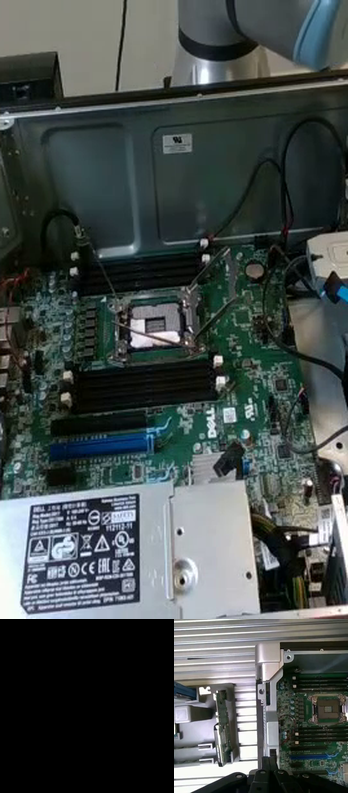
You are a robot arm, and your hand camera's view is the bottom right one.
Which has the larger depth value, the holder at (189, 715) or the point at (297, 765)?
It's the point at (297, 765).

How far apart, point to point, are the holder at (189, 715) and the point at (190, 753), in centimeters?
17.8 centimeters or so.

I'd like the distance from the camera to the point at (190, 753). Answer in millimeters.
Depth: 359 millimeters.

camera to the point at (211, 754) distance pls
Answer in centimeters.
36.2 centimeters.

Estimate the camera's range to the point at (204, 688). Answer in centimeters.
Depth: 24.6 centimeters.

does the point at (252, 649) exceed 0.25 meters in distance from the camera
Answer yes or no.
yes

